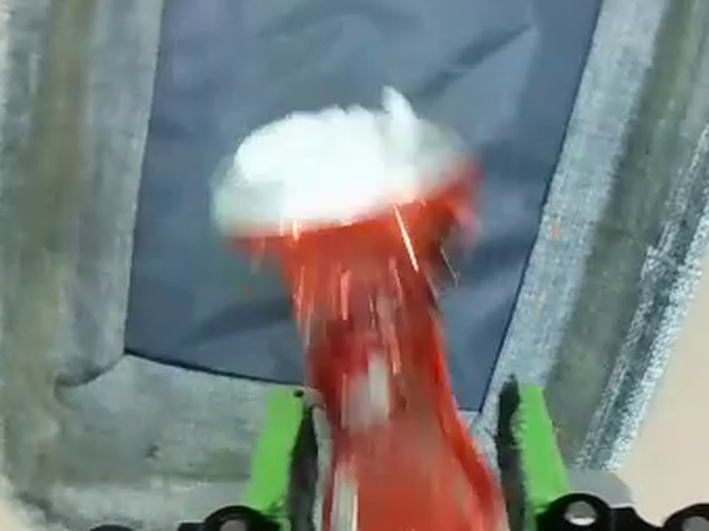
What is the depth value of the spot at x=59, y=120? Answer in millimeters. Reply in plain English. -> The depth of the spot at x=59, y=120 is 262 mm.
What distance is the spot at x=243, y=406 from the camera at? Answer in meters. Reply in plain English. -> In camera coordinates, the spot at x=243, y=406 has a depth of 0.321 m.
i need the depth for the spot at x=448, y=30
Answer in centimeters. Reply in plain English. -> In this image, the depth of the spot at x=448, y=30 is roughly 27.3 cm.
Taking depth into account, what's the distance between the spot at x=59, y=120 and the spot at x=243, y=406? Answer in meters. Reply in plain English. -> The real-world distance between the spot at x=59, y=120 and the spot at x=243, y=406 is approximately 0.142 m.
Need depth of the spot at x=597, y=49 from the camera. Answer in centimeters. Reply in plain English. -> Measured from the camera, the spot at x=597, y=49 is 27.2 cm away.
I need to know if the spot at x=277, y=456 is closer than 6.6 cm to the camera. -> No
